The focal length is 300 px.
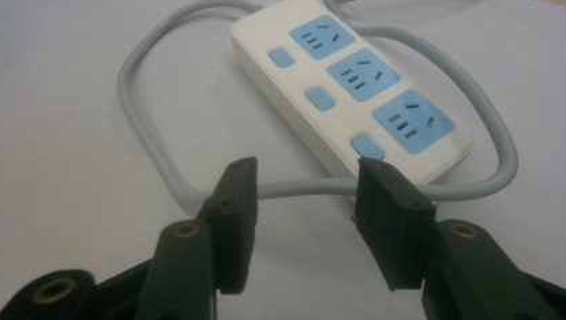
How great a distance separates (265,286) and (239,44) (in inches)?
6.08

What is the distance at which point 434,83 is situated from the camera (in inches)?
8.49

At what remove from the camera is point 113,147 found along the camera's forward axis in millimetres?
198

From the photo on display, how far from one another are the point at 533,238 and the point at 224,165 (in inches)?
7.16

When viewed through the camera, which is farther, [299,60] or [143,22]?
[143,22]

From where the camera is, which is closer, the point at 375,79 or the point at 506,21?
the point at 375,79

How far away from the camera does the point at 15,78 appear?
9.09 inches

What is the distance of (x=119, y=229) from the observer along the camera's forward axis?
0.172 metres

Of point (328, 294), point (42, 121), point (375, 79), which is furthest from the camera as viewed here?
point (42, 121)

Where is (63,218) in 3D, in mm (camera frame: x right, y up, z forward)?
(-132, -35, 176)

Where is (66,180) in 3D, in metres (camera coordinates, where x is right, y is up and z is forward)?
(-0.139, -0.013, 0.188)

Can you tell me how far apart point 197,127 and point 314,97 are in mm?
84

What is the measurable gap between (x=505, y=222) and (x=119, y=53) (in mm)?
297

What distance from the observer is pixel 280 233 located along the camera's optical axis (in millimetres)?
168

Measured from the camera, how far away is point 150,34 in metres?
0.245

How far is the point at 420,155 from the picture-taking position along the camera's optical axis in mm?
154

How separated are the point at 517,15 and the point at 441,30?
0.069 metres

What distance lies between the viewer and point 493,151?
18.8 centimetres

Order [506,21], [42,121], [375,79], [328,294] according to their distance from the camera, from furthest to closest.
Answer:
[506,21], [42,121], [375,79], [328,294]

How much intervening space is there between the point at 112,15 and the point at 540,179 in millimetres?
351

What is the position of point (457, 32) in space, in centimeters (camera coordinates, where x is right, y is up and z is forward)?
(14.3, 10.5, 24.1)

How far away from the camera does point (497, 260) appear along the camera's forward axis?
0.059 m
